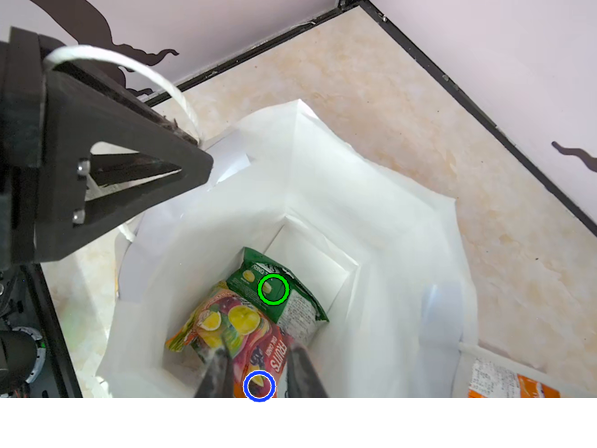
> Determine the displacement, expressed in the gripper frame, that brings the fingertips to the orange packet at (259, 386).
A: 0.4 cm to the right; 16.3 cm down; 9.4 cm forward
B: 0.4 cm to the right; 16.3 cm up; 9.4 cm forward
A
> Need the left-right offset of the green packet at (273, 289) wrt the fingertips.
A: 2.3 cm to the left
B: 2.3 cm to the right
B
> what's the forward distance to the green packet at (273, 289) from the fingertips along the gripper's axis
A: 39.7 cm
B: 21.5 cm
B
